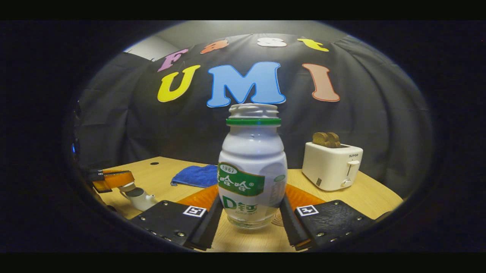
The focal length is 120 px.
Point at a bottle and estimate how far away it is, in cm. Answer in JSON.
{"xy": [252, 164], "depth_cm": 7.5}
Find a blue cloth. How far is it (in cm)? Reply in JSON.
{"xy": [198, 176], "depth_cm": 35.9}
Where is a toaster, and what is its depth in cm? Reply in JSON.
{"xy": [331, 163], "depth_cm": 23.3}
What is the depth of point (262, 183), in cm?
7.8
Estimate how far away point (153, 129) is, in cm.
60.1
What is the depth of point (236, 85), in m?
0.436
